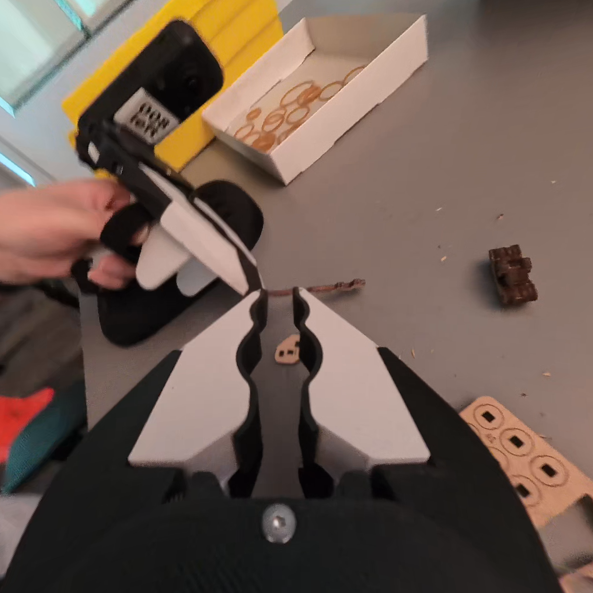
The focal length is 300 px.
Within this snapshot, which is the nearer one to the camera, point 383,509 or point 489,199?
point 383,509

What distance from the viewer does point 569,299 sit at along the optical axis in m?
0.144

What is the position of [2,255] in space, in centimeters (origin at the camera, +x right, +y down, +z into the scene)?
(-20.9, -2.8, 20.4)

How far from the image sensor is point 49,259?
21.5 centimetres

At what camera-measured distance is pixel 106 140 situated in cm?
17.5

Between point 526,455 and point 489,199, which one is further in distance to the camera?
point 489,199

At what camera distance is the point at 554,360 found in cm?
13.4

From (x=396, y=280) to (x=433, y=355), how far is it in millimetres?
51

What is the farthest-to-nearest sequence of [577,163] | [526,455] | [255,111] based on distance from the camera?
[255,111] > [577,163] > [526,455]

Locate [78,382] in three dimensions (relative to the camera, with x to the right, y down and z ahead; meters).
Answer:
(-0.337, 0.134, 0.434)

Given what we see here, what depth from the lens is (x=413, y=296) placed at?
0.576 ft

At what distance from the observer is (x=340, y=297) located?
19.5 cm

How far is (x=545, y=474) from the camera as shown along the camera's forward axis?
0.110 m

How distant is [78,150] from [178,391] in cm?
24.2

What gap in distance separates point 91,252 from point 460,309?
0.258 meters

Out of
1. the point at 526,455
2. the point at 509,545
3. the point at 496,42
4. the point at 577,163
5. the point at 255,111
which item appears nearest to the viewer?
the point at 509,545

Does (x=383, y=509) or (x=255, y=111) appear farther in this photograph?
(x=255, y=111)

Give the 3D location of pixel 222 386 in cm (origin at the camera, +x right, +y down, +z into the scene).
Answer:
(-2.1, 2.5, 7.9)

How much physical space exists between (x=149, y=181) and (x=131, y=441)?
15.0 cm

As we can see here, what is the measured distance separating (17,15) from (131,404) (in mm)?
2914

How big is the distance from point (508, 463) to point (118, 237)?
227 millimetres

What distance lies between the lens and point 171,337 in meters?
0.241

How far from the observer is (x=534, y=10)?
0.855 feet
